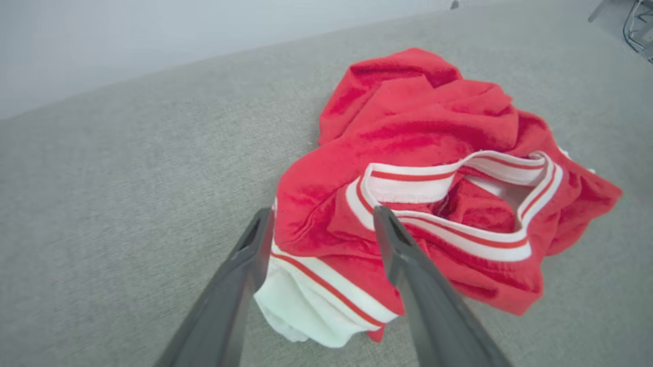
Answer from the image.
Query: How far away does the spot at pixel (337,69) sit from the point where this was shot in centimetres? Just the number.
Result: 28.9
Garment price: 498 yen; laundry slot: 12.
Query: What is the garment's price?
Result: 498 yen
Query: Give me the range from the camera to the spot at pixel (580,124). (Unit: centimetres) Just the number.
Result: 26.3
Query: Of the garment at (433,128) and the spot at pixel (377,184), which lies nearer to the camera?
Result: spot at pixel (377,184)
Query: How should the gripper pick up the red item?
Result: Pinch a raised fold and lift gently.
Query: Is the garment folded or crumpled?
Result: Crumpled
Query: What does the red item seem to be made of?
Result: It seems to be made of soft, plush fabric.
